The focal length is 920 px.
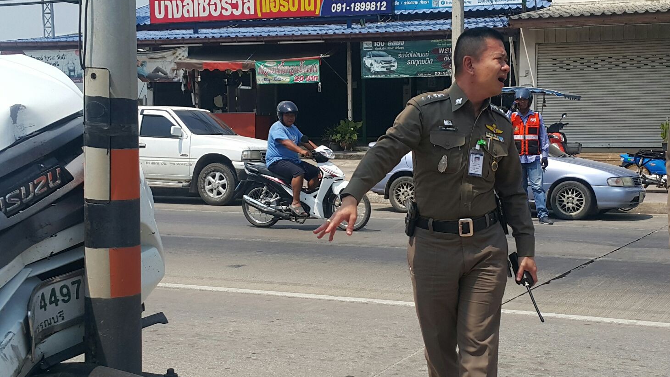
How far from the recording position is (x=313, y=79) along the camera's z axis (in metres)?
24.2

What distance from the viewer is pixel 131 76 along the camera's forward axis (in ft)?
12.2

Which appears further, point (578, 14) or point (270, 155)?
point (578, 14)

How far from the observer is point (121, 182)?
3622 mm

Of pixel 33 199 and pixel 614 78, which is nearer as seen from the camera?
pixel 33 199

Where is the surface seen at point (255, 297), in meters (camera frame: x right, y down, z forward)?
(-0.70, 0.97, 8.24)

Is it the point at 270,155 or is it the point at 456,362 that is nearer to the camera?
the point at 456,362

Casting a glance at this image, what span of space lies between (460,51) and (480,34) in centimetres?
12

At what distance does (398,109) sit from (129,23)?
892 inches

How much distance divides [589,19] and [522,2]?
3.21m

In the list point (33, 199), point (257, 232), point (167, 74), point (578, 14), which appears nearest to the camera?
point (33, 199)

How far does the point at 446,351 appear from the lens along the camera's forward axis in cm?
429

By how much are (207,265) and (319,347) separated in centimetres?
386

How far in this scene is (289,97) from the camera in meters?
27.1

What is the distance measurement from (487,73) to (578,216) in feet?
32.6

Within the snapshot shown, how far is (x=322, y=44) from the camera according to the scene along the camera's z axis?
25.9 m

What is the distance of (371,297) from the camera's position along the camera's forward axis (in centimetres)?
816

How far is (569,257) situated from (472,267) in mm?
6295

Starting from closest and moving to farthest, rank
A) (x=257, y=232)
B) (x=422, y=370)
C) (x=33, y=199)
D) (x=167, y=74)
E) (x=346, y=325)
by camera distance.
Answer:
(x=33, y=199), (x=422, y=370), (x=346, y=325), (x=257, y=232), (x=167, y=74)

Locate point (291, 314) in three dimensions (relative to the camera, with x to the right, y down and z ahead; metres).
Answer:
(-0.35, 1.02, 7.51)

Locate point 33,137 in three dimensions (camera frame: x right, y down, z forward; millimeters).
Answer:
(-1155, -193, 3562)

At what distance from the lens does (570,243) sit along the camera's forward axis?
11124 millimetres

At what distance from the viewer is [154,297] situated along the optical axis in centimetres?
827
